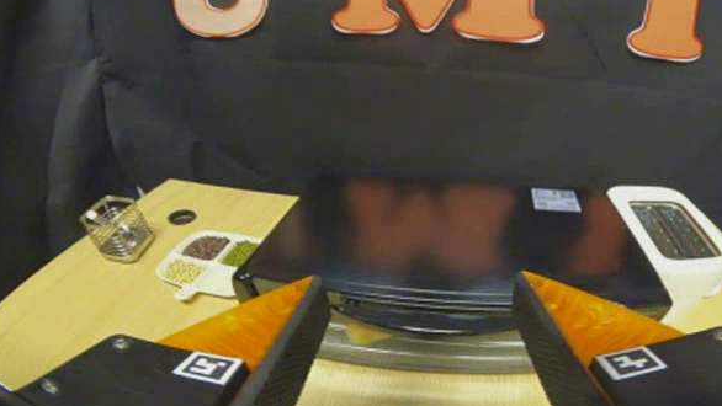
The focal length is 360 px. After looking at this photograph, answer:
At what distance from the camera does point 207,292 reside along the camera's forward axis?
0.500 metres

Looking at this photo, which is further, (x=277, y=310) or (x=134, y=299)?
(x=134, y=299)

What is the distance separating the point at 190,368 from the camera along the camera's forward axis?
0.077 m

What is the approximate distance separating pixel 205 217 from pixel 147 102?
1.427 ft

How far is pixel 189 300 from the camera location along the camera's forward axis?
48.8 centimetres

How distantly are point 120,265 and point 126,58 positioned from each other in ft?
1.934

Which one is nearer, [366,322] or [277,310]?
[277,310]

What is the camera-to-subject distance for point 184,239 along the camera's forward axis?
0.618 meters

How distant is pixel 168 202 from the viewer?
0.727m

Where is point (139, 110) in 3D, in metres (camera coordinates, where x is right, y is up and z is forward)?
(-0.662, 0.241, 0.808)

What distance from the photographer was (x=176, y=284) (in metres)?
0.506

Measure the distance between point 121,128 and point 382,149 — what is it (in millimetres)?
802

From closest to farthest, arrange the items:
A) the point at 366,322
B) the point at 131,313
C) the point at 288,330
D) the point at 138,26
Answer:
the point at 288,330
the point at 366,322
the point at 131,313
the point at 138,26

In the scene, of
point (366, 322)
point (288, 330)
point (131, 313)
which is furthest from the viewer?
point (131, 313)

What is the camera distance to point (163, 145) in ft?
2.858

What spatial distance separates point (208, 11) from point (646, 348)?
2.954 feet

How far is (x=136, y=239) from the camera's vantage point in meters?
0.549

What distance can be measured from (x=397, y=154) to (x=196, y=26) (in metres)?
0.599

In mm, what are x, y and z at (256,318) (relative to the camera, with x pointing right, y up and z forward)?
(-40, -45, 121)

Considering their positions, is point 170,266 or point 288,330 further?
point 170,266

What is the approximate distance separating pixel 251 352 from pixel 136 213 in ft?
2.009

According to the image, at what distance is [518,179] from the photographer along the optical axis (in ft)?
2.319

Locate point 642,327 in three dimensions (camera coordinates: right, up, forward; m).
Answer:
(0.094, -0.049, 0.080)
